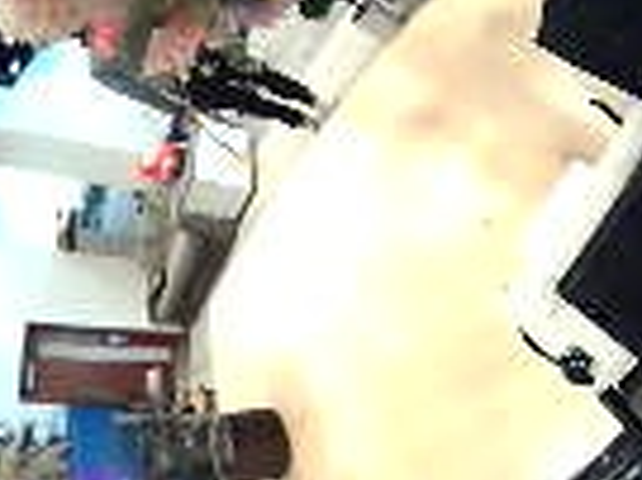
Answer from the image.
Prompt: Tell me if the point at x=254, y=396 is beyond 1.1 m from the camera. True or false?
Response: false

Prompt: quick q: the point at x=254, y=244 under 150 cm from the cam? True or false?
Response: true

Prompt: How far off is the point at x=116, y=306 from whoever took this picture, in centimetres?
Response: 417.5

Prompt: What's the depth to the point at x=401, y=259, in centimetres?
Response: 36.5

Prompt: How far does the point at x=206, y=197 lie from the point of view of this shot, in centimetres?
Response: 297.3

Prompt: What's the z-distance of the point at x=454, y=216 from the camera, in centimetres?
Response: 31.5

